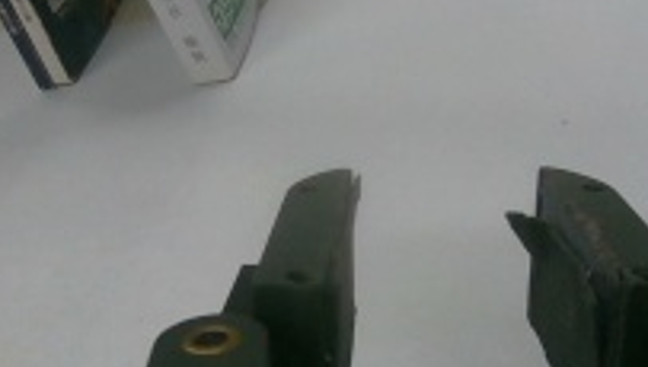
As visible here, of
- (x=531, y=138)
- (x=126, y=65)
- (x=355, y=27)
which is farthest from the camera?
(x=126, y=65)

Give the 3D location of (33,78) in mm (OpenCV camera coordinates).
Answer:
(-121, -44, 302)

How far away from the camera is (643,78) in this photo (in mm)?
189

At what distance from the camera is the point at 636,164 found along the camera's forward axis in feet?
0.554

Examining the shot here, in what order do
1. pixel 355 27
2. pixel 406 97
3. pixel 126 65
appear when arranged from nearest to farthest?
pixel 406 97, pixel 355 27, pixel 126 65

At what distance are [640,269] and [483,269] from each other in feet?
0.301

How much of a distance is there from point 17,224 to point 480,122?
0.150m

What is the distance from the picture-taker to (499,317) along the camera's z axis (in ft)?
0.498

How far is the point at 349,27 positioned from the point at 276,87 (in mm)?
37

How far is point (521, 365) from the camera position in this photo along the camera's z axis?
142 millimetres

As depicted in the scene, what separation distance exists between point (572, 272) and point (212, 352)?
0.138 ft

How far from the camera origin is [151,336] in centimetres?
18.1

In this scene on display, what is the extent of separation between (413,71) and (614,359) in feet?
0.529

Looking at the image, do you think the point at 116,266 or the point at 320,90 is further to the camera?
the point at 320,90

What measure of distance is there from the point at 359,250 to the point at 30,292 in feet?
0.323

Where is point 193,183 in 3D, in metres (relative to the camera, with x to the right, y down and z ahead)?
(-0.040, 0.000, 0.218)

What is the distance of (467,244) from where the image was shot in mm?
169

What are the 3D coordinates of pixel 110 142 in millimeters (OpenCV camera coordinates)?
(-74, -15, 249)

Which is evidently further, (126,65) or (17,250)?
(126,65)

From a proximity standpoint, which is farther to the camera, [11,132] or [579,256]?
[11,132]

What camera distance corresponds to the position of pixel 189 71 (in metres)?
0.250

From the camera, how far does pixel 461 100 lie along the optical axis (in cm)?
20.6

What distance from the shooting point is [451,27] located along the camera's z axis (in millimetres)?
233
